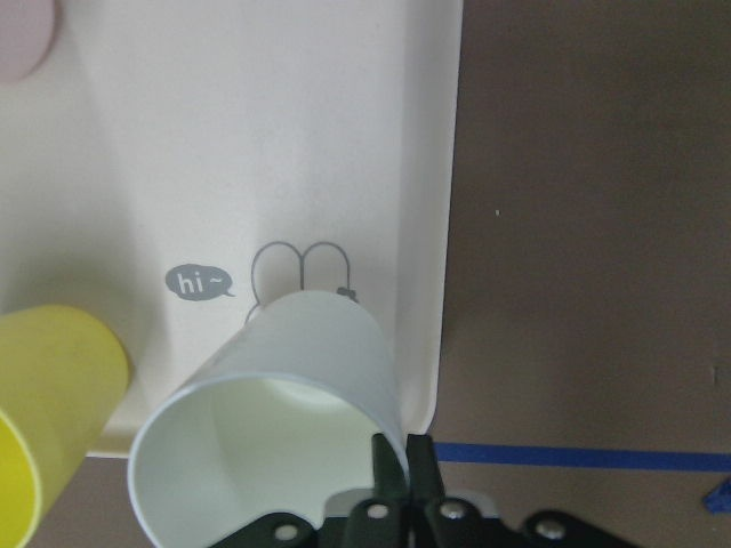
**Question:** the camera and pixel (98, 29) less than 8 centimeters apart?
**Answer:** no

**Question:** distance camera pixel (491, 167)
In cm, please. Round it. Answer in a sentence.
**Answer:** Relative to the camera, pixel (491, 167) sits at a depth of 21 centimeters.

**Question:** Give the depth of pixel (240, 524) relative to the camera. In cm, please. Round it. Answer in a sentence.
**Answer:** From where the picture was taken, pixel (240, 524) is about 17 centimeters away.

**Question:** Find the depth of pixel (30, 375). In cm, please. Round it. Answer in a sentence.
**Answer:** The z-distance from the camera to pixel (30, 375) is 17 centimeters.

